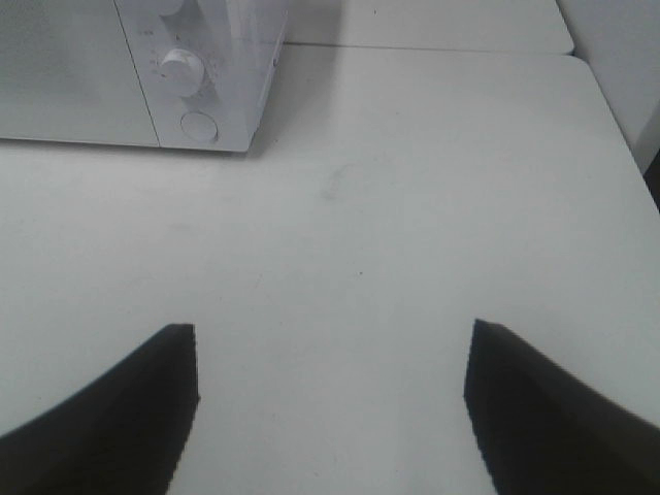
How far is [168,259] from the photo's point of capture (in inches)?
18.17

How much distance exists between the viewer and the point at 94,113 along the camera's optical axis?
51.3 cm

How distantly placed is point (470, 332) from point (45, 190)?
0.428 metres

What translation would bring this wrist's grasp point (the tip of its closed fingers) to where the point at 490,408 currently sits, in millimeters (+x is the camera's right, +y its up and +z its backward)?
(33, -6, 14)

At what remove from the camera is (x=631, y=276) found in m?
0.449

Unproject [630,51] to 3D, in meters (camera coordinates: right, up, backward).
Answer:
(0.334, 0.196, -0.578)

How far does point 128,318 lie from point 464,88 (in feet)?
1.523

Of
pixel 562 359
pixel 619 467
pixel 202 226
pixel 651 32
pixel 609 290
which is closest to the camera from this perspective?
pixel 619 467

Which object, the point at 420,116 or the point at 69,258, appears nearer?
the point at 69,258

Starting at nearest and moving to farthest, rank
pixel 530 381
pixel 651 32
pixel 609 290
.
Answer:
pixel 530 381 < pixel 609 290 < pixel 651 32

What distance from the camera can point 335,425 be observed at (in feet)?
1.192

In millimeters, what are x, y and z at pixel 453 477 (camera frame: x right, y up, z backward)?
(81, -164, -340)

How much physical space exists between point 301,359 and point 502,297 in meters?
0.176

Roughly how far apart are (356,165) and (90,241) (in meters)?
0.269

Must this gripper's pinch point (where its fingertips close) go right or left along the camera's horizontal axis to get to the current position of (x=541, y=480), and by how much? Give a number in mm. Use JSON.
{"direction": "right", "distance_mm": 35}

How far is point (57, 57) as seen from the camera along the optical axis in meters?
0.468

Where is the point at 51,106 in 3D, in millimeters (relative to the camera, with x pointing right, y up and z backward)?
(-274, 119, -511)

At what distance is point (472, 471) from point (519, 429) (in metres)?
0.285

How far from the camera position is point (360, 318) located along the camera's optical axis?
42.1 centimetres

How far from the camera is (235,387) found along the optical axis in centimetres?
38.3

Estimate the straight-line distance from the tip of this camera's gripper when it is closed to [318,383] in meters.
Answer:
0.277

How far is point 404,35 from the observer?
0.719m

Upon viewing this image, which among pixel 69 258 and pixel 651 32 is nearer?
pixel 69 258

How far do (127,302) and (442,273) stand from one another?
269 millimetres

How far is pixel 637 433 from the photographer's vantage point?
74 mm

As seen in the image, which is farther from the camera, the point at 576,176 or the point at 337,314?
the point at 576,176

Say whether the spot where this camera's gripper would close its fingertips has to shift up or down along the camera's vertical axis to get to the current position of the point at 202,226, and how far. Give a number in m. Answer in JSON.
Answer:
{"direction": "up", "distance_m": 0.033}
